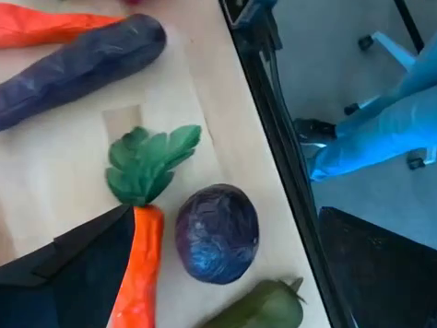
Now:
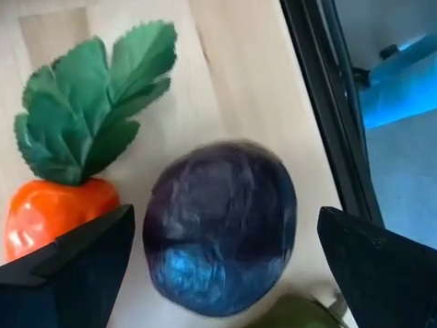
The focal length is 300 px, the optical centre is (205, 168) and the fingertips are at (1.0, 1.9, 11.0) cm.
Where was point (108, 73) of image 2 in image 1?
[166, 149]
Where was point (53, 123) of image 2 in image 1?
[138, 173]
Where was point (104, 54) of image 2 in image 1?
[165, 141]
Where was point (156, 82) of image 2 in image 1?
[188, 151]
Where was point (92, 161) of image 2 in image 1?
[150, 194]
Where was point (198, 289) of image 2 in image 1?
[209, 268]
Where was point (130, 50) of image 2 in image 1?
[179, 138]
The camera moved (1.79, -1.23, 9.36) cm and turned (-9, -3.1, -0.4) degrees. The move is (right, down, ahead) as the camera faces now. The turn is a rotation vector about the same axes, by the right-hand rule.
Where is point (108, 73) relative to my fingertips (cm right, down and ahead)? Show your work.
In image 1: (166, 149)
Lens distortion: small
Corrected for the turn = (166, 149) rotated by (9, 3.1, 0.4) degrees = (182, 101)
Parallax in x = 182 − 108 = 74 px
Pixels from centre = 182 − 205 = -23 px
Depth = (focal length × move right − pixels from centre × move ahead) / parallax = (300 × 1.79 − (-23) × 9.36) / 74 = (537 − (-215.28)) / 74 = 752.28 / 74 = 10.2 cm
Right of the camera = (x − centre x) × depth / focal length = (108 − 205) × 10.2 / 300 = -3.3 cm
Down from the camera = (y − centre y) × depth / focal length = (73 − 168) × 10.2 / 300 = -3.2 cm
From the fingertips = (right, down, depth) − fingertips = (-3.3, -3.2, 10.2) − (1.0, 1.9, 11.0) = (-4.3, -5.1, -0.8) cm
Between the fingers? no
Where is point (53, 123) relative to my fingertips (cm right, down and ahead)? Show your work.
In image 1: (138, 173)
Lens distortion: small
Corrected for the turn = (138, 173) rotated by (9, 3.1, 0.4) degrees = (154, 125)
Parallax in x = 154 − 53 = 101 px
Pixels from centre = 154 − 205 = -51 px
Depth = (focal length × move right − pixels from centre × move ahead) / parallax = (300 × 1.79 − (-51) × 9.36) / 101 = (537 − (-477.36)) / 101 = 1014.36 / 101 = 10.0 cm
Right of the camera = (x − centre x) × depth / focal length = (53 − 205) × 10.0 / 300 = -5.1 cm
Down from the camera = (y − centre y) × depth / focal length = (123 − 168) × 10.0 / 300 = -1.5 cm
From the fingertips = (right, down, depth) − fingertips = (-5.1, -1.5, 10.0) − (1.0, 1.9, 11.0) = (-6.1, -3.4, -1.0) cm
Between the fingers? no
